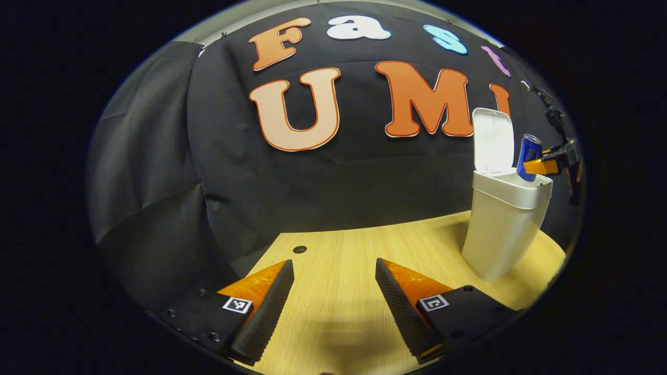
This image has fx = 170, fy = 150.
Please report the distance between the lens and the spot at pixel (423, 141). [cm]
49.1
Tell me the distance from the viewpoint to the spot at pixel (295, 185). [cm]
60.0
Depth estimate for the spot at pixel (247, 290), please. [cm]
8.3
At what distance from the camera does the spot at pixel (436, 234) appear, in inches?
20.6
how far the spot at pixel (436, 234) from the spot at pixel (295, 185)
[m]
0.575
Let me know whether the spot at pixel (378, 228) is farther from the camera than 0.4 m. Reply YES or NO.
YES.
